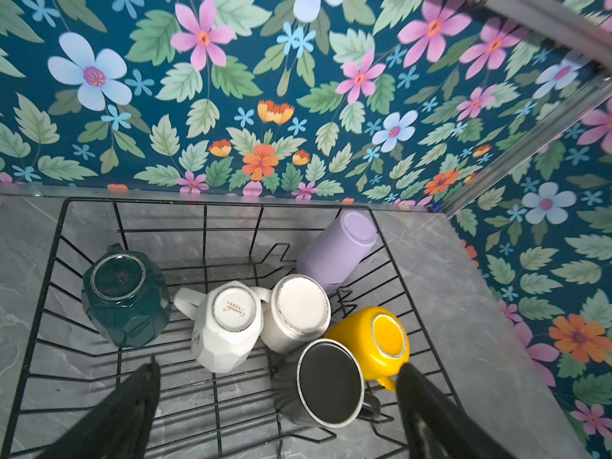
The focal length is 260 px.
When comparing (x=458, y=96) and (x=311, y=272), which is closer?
(x=311, y=272)

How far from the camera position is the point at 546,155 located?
63.8 cm

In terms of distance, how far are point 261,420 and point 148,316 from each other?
201 mm

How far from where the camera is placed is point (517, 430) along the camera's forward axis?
19.28 inches

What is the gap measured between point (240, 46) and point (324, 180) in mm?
309

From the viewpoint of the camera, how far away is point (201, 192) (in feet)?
1.66

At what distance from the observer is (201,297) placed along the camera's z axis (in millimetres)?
296

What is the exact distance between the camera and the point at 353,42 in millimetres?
374

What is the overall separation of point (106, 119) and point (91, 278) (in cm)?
24.8

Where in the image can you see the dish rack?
[205,207]

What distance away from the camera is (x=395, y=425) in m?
0.40

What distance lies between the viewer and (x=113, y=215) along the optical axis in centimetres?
39.3

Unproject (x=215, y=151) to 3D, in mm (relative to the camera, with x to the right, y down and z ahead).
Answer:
(-164, -130, 444)

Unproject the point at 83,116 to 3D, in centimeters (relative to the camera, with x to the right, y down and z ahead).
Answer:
(-31.9, -15.1, 33.4)

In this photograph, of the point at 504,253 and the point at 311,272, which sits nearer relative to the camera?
the point at 311,272

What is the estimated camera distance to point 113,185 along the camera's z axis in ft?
1.42

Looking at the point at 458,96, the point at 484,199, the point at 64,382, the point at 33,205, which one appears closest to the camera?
the point at 64,382

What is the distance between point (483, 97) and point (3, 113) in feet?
2.53
